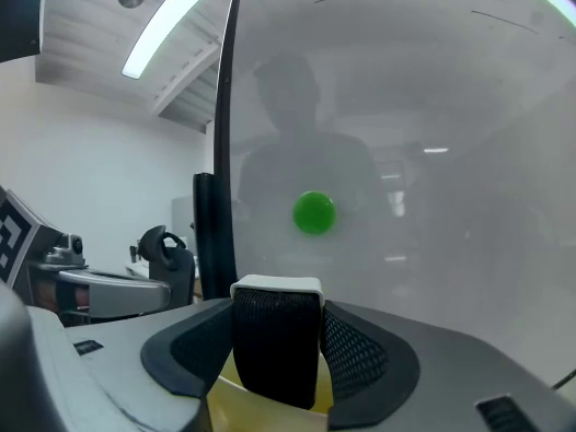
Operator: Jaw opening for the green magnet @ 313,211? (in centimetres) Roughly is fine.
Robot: 3 centimetres
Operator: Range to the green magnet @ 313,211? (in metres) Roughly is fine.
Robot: 0.12 metres
